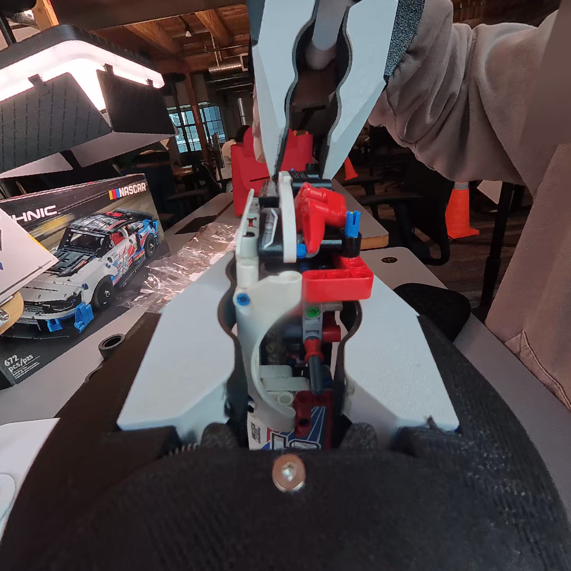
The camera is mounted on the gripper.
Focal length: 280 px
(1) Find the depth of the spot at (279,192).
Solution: around 4.4 inches
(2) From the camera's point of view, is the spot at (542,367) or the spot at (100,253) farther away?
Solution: the spot at (100,253)
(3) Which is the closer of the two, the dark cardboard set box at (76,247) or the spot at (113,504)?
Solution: the spot at (113,504)
